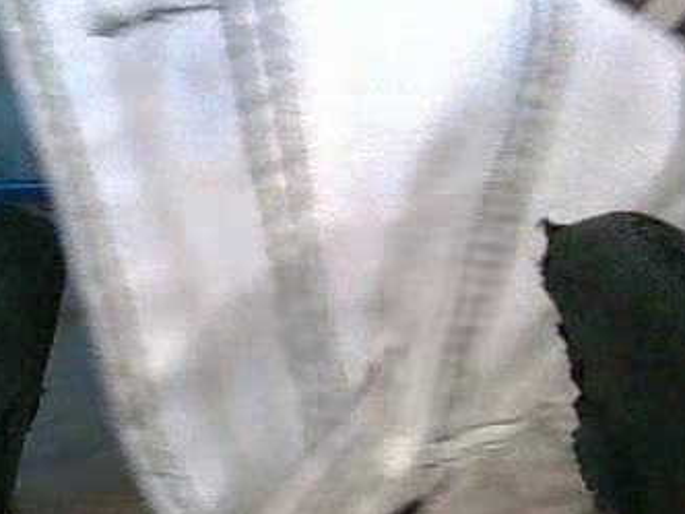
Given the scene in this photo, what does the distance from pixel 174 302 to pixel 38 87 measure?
1.22 inches

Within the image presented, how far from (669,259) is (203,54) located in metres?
0.06

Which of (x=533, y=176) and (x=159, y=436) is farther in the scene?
(x=533, y=176)

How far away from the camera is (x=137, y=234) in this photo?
98 mm

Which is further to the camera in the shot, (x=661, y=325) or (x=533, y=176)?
(x=533, y=176)

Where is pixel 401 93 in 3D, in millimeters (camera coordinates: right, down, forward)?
(9, -26, 132)

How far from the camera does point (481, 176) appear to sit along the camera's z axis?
0.15 metres

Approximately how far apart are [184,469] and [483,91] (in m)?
0.08

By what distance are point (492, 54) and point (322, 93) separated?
4.0 centimetres

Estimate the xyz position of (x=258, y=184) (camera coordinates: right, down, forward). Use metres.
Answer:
(-0.011, -0.010, 0.112)

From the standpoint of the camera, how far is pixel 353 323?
0.435ft

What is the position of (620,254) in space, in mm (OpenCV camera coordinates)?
(30, 0, 93)

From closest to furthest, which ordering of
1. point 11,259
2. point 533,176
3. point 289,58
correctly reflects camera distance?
1. point 11,259
2. point 289,58
3. point 533,176

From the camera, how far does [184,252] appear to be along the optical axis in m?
0.10

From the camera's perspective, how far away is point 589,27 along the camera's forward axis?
0.532 ft

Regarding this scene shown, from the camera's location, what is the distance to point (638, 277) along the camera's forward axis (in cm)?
8.9

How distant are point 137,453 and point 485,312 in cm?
7.9

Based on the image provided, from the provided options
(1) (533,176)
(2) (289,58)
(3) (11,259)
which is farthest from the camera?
(1) (533,176)

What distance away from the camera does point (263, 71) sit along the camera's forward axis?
111 millimetres

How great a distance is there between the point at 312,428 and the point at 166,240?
42mm

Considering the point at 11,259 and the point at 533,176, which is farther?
the point at 533,176

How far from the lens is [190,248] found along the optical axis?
104 millimetres

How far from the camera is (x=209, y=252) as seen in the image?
0.351ft
